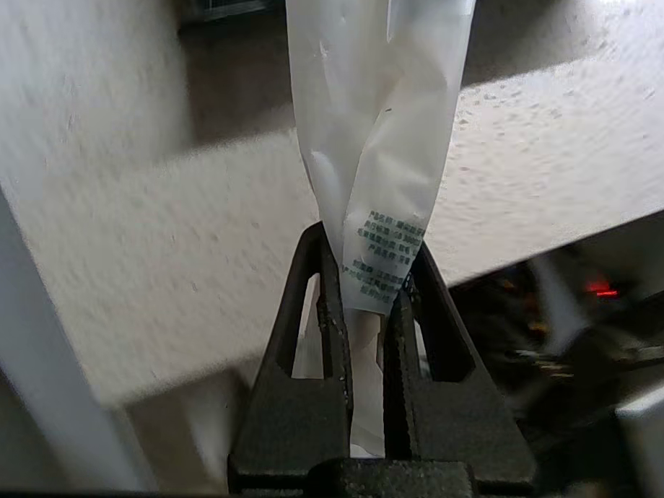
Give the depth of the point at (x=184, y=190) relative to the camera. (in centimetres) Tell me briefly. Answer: The camera is separated from the point at (x=184, y=190) by 23.1 centimetres.
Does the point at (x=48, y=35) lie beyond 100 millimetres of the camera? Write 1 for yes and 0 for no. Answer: 1
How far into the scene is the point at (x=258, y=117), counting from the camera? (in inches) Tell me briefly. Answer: The estimated depth of the point at (x=258, y=117) from the camera is 9.2 inches.
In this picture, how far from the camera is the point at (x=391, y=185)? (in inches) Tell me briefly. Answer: Relative to the camera, the point at (x=391, y=185) sits at a depth of 3.9 inches.
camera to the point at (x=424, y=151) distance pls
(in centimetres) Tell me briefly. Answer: The distance from the camera to the point at (x=424, y=151) is 9.6 centimetres.
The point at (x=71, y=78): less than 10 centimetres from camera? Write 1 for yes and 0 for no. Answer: 0
